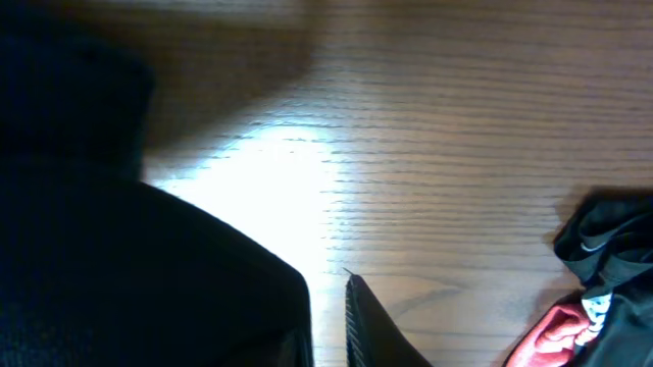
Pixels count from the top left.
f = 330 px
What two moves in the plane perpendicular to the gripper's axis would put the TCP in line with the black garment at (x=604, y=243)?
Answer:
Right 0.145 m, then down 0.028 m.
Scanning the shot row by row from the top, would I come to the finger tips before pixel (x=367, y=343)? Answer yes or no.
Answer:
Yes.
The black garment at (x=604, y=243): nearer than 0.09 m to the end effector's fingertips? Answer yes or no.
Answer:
No.
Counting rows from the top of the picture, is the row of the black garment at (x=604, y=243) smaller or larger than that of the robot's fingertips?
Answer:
Smaller.
